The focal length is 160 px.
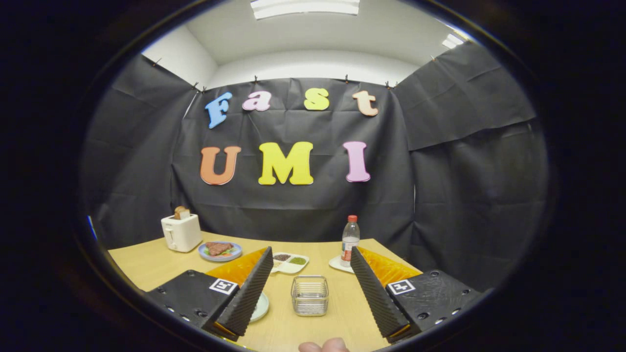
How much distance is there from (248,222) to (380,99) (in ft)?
4.42

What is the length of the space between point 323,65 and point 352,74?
319 millimetres

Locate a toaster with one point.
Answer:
[181, 232]

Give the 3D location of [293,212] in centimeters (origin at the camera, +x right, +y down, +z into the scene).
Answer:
(-13.9, 22.2, 88.1)

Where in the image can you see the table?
[146, 261]

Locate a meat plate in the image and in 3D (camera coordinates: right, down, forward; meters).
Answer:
(220, 251), at (-0.384, 0.328, 0.470)

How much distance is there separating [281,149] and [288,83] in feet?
2.11

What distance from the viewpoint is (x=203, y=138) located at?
0.87 m

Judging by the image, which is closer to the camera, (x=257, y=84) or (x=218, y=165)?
(x=218, y=165)

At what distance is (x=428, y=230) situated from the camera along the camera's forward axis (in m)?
0.73

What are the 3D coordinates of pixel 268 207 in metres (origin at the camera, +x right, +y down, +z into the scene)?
(-0.284, 0.188, 0.871)

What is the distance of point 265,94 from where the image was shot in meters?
0.95

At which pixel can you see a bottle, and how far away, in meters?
[349, 240], 0.471 meters

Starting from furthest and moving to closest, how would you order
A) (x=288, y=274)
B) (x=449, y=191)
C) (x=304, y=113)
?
(x=304, y=113)
(x=449, y=191)
(x=288, y=274)

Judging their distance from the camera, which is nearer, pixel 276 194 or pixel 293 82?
pixel 276 194

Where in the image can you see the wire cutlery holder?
(309, 295)

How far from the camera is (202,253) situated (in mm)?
426

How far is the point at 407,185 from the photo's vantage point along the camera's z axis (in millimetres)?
900

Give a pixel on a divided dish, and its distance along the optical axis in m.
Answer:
(290, 262), 0.497 m

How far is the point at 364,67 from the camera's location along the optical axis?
1.14 meters

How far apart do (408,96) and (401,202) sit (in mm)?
893

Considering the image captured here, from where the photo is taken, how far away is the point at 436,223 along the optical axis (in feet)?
2.23

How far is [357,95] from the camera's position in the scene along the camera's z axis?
39.10 inches
